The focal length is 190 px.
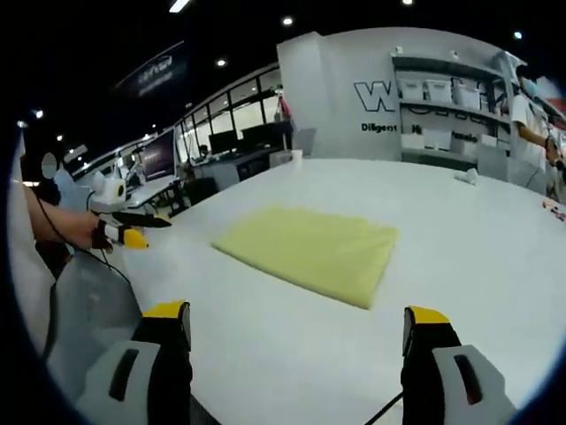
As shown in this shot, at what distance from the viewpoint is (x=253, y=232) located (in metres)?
0.442

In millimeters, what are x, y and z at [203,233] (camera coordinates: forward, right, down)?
(483, -248, 33)

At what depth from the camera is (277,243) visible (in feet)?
1.269

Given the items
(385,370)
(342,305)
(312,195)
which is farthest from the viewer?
(312,195)

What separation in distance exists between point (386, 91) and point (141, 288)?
2949 millimetres

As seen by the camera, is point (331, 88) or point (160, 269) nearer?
point (160, 269)

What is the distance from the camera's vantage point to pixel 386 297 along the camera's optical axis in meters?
0.225

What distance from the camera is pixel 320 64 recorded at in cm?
193.4

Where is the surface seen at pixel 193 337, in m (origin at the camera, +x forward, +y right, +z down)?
(0.202, -0.142, 0.166)

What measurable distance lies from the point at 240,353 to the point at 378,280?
22.0 cm

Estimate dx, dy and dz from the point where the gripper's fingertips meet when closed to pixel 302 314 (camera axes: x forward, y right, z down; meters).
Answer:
(0.101, 0.001, 0.069)

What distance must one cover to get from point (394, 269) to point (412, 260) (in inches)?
1.68

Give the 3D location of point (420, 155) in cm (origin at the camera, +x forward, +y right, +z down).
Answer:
(184.1, 158.9, -82.3)

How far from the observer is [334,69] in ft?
6.651

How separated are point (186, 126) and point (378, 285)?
691.7cm

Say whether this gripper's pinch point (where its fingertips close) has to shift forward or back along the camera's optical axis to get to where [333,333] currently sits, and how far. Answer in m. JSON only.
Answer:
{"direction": "forward", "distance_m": 0.067}

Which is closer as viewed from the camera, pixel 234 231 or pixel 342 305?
pixel 342 305

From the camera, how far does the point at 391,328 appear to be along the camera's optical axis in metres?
0.180

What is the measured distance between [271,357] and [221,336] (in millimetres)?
77

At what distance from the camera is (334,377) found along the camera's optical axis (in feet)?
0.469

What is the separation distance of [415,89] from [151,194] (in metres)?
2.363

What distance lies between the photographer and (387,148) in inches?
88.78

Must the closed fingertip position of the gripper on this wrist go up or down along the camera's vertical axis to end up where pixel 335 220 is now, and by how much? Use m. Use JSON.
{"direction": "up", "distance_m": 0.059}

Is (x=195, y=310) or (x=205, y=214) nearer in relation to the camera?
(x=195, y=310)

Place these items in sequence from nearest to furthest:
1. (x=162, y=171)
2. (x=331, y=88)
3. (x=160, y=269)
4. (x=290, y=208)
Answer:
(x=160, y=269) < (x=290, y=208) < (x=162, y=171) < (x=331, y=88)

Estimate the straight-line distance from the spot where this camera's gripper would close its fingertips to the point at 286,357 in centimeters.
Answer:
11.3

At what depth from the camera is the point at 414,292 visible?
217 mm
